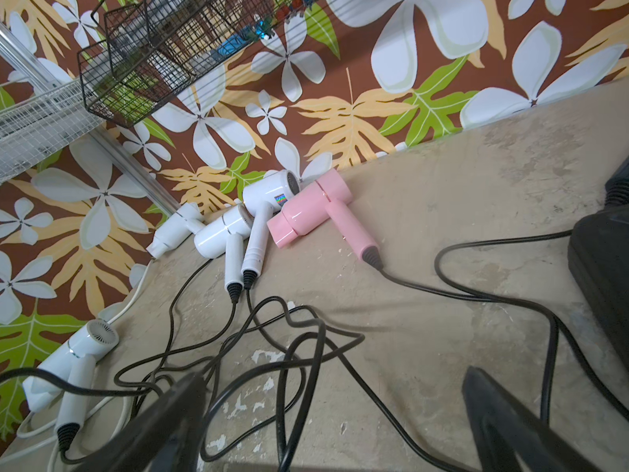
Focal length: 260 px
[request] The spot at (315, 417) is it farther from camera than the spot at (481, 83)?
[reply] Nope
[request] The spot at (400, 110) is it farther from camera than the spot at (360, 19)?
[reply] Yep
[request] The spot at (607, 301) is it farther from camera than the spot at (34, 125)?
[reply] Nope
